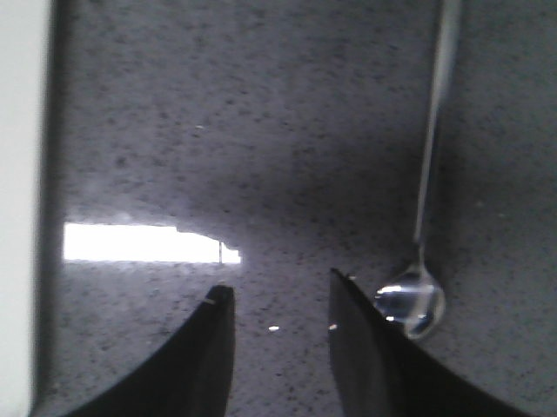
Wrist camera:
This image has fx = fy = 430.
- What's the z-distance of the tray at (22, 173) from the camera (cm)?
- 20.3 centimetres
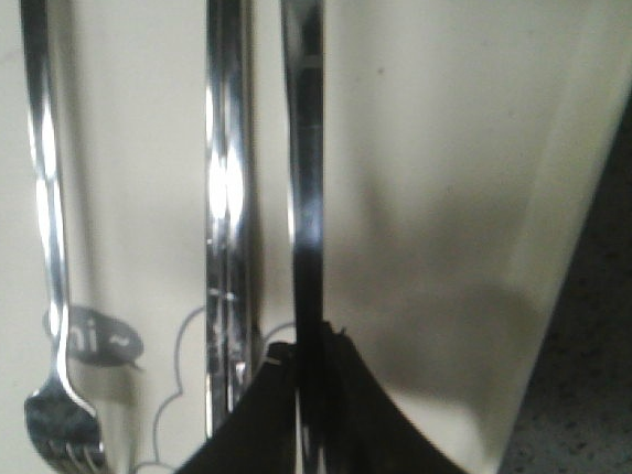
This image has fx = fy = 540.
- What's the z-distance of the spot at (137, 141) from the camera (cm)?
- 13.6 centimetres
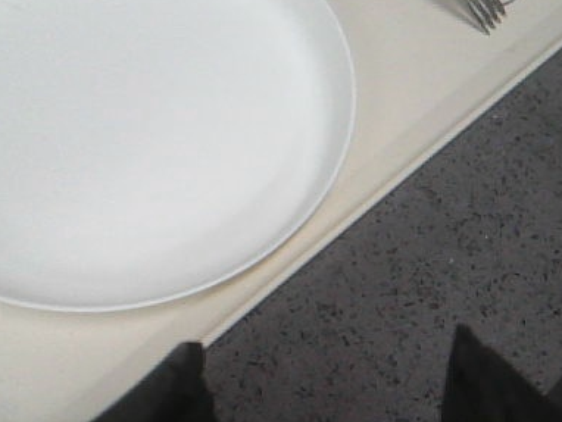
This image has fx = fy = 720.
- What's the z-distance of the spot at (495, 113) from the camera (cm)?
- 30.4 centimetres
